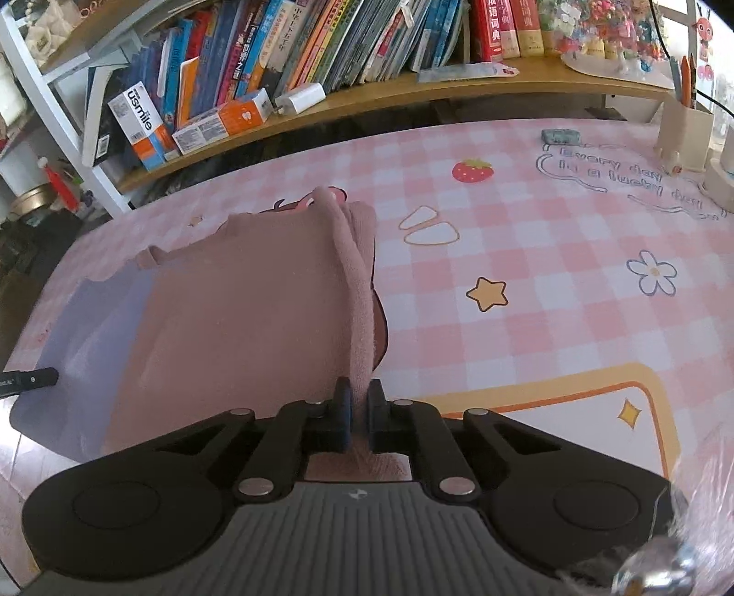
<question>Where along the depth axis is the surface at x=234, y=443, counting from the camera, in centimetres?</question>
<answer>Approximately 7.2 cm.</answer>
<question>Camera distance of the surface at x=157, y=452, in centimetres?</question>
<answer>Approximately 6.2 cm.</answer>
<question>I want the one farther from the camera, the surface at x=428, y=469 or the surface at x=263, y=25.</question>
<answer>The surface at x=263, y=25.</answer>
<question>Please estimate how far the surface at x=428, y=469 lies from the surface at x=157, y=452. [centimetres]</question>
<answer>Approximately 5.8 cm.</answer>
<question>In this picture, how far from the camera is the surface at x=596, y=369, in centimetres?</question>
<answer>Approximately 15.0 cm.</answer>
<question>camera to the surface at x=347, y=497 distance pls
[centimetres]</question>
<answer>Approximately 5.4 cm.</answer>
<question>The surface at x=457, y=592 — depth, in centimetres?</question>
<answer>Approximately 3.2 cm.</answer>
